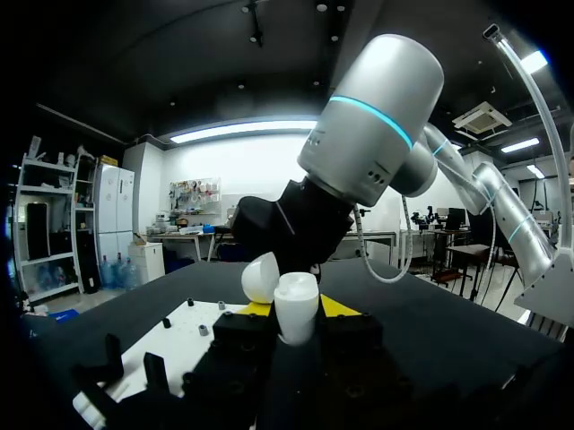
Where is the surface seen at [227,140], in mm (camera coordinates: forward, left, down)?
(3136, 1382, -1621)

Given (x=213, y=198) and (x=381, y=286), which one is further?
(x=213, y=198)

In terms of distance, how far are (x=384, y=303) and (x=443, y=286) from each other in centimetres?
252.5

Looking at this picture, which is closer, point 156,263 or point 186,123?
point 156,263

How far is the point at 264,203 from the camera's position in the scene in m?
0.190

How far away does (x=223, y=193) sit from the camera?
309.0 centimetres

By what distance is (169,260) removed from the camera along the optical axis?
2680mm

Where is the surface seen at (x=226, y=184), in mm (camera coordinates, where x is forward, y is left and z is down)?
(3097, 1299, -731)

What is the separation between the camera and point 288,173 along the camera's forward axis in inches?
122.84

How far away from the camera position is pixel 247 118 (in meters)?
2.626

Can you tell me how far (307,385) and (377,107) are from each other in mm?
250

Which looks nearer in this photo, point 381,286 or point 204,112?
point 381,286

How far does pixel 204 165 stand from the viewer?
10.196ft

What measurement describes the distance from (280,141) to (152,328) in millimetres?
3402

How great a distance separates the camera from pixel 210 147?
3127 millimetres

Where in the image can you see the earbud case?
[298,320]

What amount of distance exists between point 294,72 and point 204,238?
312.1cm

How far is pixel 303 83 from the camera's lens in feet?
8.291
